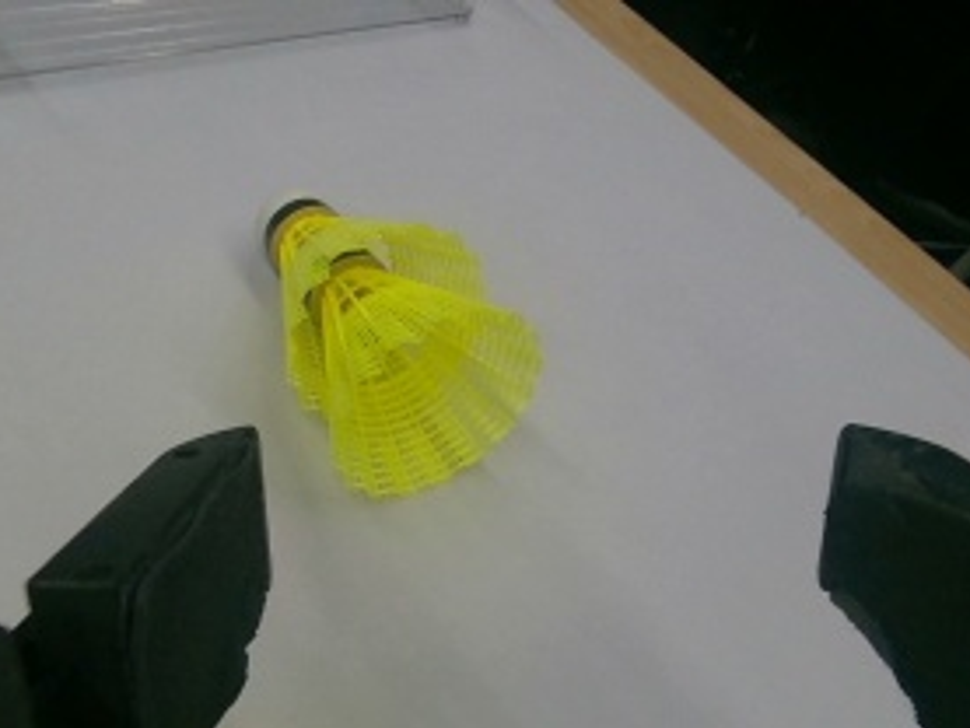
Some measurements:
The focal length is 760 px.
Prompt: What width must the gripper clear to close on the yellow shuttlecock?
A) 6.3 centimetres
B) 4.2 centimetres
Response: A

